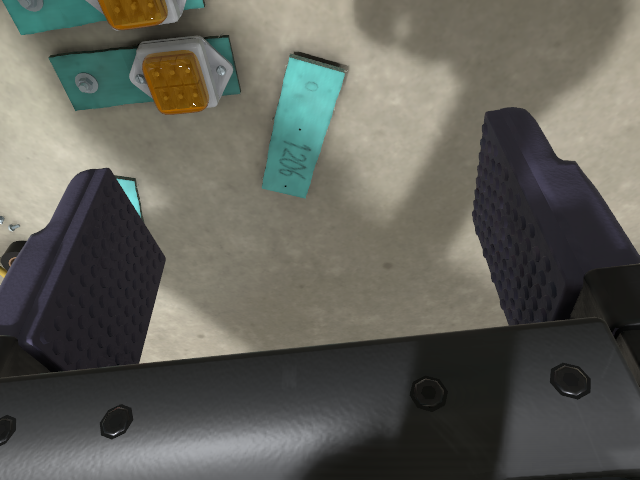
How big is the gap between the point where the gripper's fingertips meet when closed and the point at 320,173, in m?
0.34

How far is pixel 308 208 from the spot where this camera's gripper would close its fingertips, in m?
0.37

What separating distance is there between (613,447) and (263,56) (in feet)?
1.24

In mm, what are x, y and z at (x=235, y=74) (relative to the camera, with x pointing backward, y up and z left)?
(-387, 137, 70)

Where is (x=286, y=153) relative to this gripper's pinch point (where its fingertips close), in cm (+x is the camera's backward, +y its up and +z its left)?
(-31.2, 6.9, 2.7)

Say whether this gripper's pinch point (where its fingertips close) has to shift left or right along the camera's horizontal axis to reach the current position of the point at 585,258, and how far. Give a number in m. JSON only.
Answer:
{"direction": "right", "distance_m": 0.049}

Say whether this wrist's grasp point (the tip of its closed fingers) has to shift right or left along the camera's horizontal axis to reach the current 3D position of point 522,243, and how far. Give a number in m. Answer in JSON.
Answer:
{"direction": "right", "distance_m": 0.046}

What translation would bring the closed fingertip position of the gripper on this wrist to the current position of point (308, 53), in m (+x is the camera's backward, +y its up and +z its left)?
(-0.248, 0.138, 0.005)

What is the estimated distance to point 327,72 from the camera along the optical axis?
1.232 feet

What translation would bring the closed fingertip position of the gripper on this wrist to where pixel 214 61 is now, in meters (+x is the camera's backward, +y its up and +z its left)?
(-0.245, 0.131, 0.080)

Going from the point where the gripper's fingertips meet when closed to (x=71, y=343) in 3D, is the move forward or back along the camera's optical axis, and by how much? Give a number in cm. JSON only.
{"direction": "back", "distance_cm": 3.3}

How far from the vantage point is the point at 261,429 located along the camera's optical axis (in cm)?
6.1

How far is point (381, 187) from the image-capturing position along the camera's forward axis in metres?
0.48

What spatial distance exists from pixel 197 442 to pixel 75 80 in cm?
40.8

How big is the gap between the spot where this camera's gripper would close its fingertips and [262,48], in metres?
0.29

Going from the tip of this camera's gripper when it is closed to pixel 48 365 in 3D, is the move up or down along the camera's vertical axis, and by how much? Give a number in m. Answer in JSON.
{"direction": "down", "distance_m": 0.038}

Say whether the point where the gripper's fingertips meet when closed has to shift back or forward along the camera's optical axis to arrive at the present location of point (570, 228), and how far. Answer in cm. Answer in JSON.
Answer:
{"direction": "back", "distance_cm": 4.7}

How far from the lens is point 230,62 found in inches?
14.97

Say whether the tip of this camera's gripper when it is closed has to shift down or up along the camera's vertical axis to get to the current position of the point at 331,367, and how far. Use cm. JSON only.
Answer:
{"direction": "down", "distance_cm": 3.1}

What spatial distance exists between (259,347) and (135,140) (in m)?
0.37
